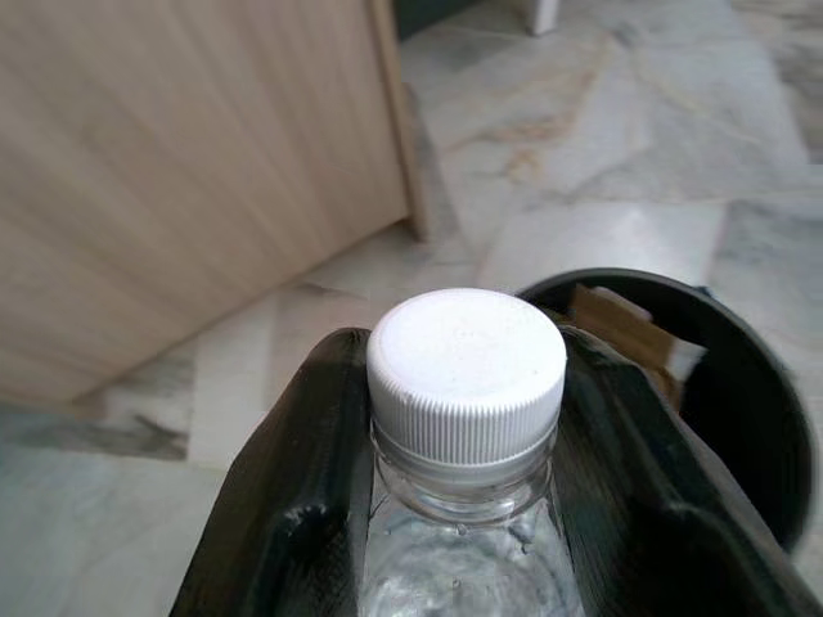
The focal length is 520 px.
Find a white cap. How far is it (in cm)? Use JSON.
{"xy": [467, 363], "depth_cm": 7.1}
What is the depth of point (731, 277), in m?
0.796
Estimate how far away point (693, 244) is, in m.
0.812
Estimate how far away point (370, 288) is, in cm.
83.6
